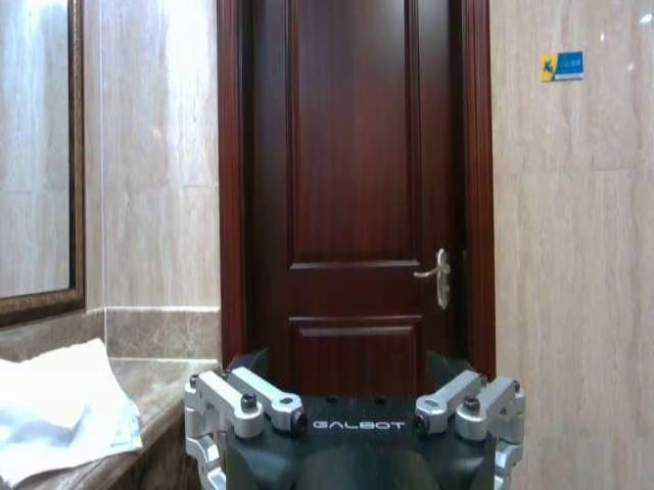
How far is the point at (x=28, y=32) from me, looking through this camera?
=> 106.9cm
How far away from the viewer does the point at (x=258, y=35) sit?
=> 111.4cm
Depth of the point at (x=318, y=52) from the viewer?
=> 110.6cm
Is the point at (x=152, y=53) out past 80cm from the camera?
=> yes
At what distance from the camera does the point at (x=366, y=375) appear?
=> 109.1cm
